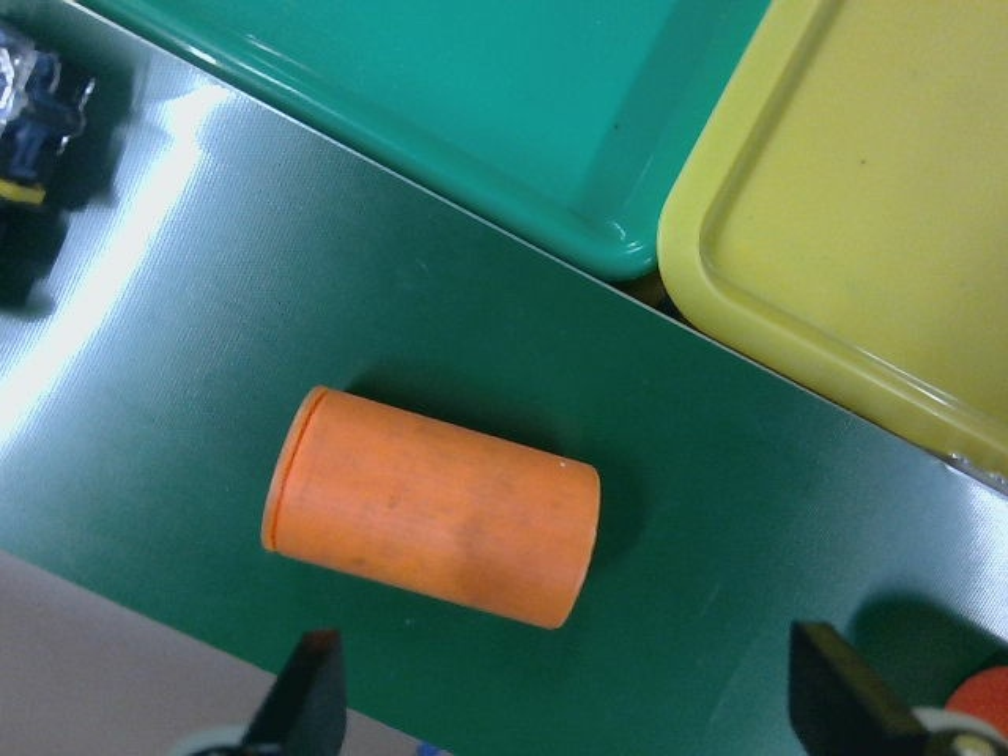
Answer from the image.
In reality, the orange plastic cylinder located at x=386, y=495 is 4 cm wide.
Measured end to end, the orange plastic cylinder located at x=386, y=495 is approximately 8 cm.
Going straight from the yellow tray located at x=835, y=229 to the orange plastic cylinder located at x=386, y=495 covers 20 cm.
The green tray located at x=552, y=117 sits 27 cm from the camera.
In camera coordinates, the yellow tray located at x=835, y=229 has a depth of 28 cm.
